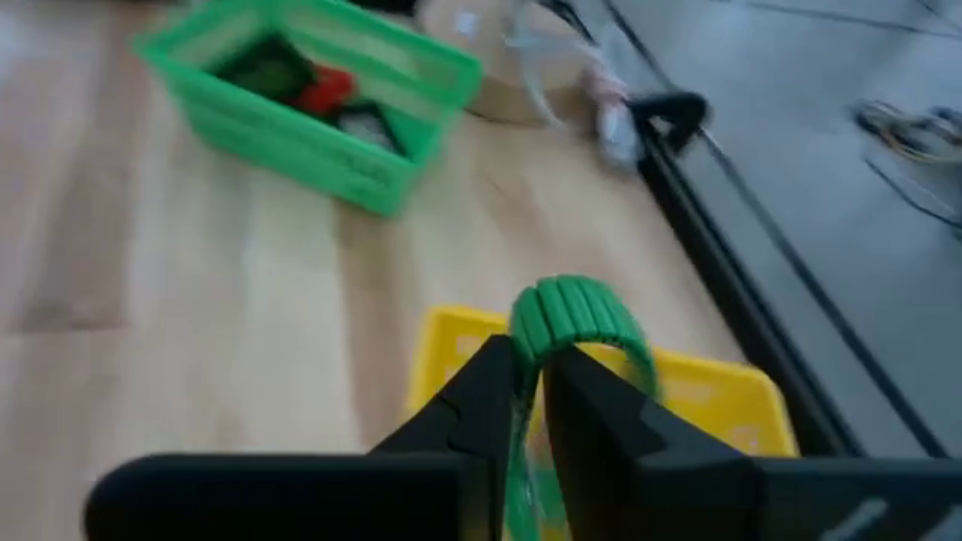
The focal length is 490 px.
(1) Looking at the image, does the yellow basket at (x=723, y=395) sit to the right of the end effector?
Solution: Yes
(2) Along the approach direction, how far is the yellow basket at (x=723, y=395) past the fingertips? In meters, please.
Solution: The gripper's remaining advance to be level with the yellow basket at (x=723, y=395) is 0.089 m.
